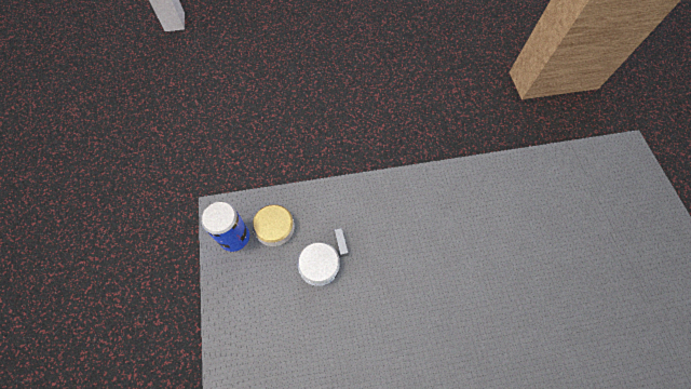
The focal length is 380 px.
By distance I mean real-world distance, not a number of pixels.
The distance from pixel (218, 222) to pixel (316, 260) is 20.4 cm.
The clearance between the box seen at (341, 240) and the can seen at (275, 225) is 8.7 cm.
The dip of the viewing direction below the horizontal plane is 65°.
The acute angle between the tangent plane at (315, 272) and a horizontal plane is 0°.
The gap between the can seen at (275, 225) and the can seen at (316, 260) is 4.4 cm.
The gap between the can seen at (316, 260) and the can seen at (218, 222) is 11.7 cm.
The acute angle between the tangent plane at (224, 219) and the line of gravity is 90°.
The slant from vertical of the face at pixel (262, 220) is 90°.
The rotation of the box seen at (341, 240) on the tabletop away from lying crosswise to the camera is 76°.
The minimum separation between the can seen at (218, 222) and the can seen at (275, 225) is 1.1 cm.
